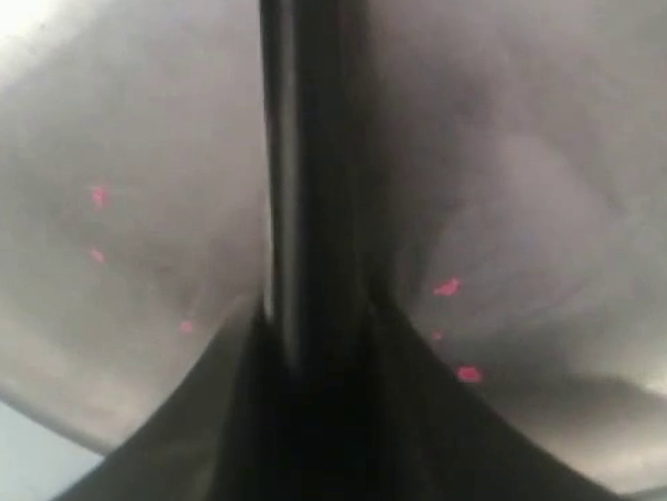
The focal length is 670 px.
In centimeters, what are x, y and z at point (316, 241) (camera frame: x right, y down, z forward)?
(-0.3, -0.1, 10.6)

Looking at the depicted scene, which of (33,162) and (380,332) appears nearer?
(380,332)

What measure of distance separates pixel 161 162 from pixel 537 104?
67 millimetres

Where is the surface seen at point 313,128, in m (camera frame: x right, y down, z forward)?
(-0.003, -0.020, 0.106)

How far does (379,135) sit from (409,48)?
16 mm

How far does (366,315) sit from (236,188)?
34mm

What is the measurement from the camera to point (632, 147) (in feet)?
0.369

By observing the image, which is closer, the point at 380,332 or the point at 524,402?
the point at 380,332

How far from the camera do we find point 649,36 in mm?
108

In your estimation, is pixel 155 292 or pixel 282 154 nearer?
pixel 282 154

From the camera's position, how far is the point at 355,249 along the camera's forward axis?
0.109 m

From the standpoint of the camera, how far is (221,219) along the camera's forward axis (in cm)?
12.4

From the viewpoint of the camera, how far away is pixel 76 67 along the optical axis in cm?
12.1

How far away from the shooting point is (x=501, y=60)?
11.2cm

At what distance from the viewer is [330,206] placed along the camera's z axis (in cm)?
10.7

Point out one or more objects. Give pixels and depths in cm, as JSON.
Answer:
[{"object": "knife", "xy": [301, 108], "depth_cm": 10.6}]

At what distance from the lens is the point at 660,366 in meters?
0.119
